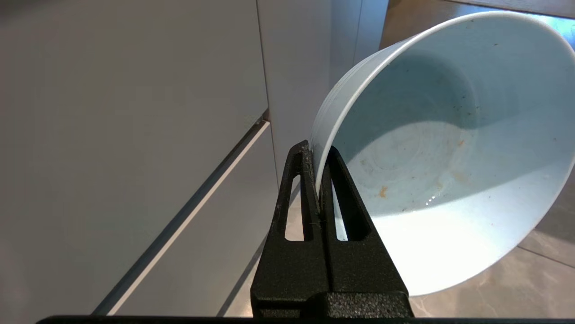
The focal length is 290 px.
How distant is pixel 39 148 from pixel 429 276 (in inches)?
11.10

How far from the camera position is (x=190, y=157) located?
0.356 metres

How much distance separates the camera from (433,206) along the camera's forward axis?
0.684 feet

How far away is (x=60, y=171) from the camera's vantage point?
229 millimetres

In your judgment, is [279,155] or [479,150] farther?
[279,155]

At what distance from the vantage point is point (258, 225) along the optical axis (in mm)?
642

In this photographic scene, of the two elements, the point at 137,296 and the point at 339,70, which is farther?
the point at 339,70

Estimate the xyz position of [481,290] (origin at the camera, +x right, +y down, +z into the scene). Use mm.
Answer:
(473, 307, 707)

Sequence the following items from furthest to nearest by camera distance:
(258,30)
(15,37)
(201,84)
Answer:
(258,30) → (201,84) → (15,37)

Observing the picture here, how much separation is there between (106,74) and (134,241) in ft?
0.608

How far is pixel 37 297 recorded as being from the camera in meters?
0.248

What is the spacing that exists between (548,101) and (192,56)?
291mm

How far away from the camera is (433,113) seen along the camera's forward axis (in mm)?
192

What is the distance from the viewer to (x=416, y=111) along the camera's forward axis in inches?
7.50

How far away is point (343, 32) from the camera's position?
70.6 centimetres

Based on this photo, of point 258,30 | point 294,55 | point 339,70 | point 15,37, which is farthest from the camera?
point 339,70

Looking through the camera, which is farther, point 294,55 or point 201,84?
point 294,55

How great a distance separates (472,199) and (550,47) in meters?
0.103

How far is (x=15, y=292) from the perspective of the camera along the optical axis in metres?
0.231

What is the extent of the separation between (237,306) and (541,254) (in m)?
0.794

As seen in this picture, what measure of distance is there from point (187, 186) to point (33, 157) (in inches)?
6.91

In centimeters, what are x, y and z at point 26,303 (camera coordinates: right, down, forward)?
(-21.6, 11.5, 24.2)

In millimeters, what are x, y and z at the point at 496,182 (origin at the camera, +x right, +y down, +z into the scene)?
(137, 12, 190)
